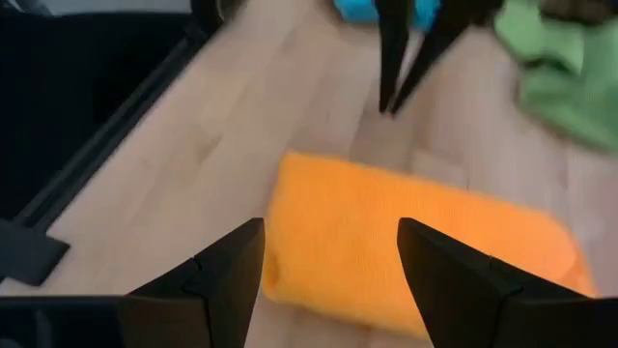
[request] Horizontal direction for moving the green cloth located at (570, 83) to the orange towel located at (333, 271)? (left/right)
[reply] Left.
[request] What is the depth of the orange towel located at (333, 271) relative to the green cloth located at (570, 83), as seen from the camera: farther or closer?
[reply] Closer.
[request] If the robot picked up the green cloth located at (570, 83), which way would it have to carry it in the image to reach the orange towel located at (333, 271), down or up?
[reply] Down.
